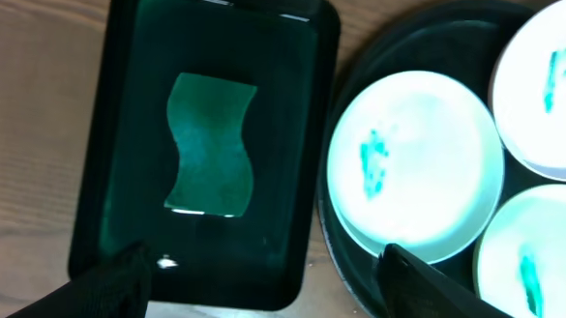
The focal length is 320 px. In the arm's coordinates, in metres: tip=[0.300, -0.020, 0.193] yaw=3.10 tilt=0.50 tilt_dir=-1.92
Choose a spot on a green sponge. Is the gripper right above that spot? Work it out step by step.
Green sponge: at (208, 100)
Where the gripper would land: (229, 191)
Error right in the picture ≈ -0.019 m
Error up in the picture ≈ 0.076 m
Picture right, in the arm's axes = (cos(yaw), sin(yaw)) = (cos(3.10), sin(3.10)) = (-0.999, 0.042)
Picture up, in the arm's axes = (-sin(yaw), cos(yaw)) = (-0.042, -0.999)
Move = error right × picture right + error up × picture up = -0.019 × (-0.999, 0.042) + 0.076 × (-0.042, -0.999) = (0.016, -0.077) m
Goal = tip + move = (0.300, -0.020) + (0.016, -0.077) = (0.316, -0.097) m
Length of the move = √(0.016² + (-0.077)²) = 0.079 m
Lined up (within 0.02 m)? 0.079 ≥ 0.02, so no
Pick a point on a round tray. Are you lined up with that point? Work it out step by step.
Round tray: at (449, 42)
Where the gripper would land: (229, 191)
Error right in the picture ≈ 0.225 m
Error up in the picture ≈ 0.151 m
Picture right, in the arm's axes = (cos(yaw), sin(yaw)) = (cos(3.10), sin(3.10)) = (-0.999, 0.042)
Picture up, in the arm's axes = (-sin(yaw), cos(yaw)) = (-0.042, -0.999)
Move = error right × picture right + error up × picture up = 0.225 × (-0.999, 0.042) + 0.151 × (-0.042, -0.999) = (-0.231, -0.141) m
Goal = tip + move = (0.300, -0.020) + (-0.231, -0.141) = (0.069, -0.161) m
Length of the move = √((-0.231)² + (-0.141)²) = 0.271 m
Lined up (within 0.02 m)? 0.271 ≥ 0.02, so no
